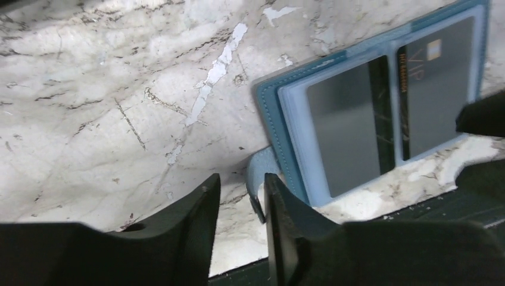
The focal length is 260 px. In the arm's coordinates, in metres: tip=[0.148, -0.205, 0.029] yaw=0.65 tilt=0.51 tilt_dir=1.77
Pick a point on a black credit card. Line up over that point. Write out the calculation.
Black credit card: at (433, 59)
Spot straight below the gripper: (235, 161)
Offset right in the picture ~ 0.125 m
Offset up in the picture ~ 0.063 m
Picture right, in the arm's axes = (cos(yaw), sin(yaw)) = (cos(0.65), sin(0.65)) = (0.796, 0.605)
Picture up, in the arm's axes = (-sin(yaw), cos(yaw)) = (-0.605, 0.796)
Move = offset right * picture right + offset up * picture up = 0.125 * (0.796, 0.605) + 0.063 * (-0.605, 0.796) = (0.061, 0.126) m
Target = tip + move = (0.148, -0.205) + (0.061, 0.126) = (0.209, -0.079) m
Length of the move = sqrt(0.061**2 + 0.126**2) = 0.140 m
Lined up to begin with (within 0.02 m)? 0.140 >= 0.02, so no
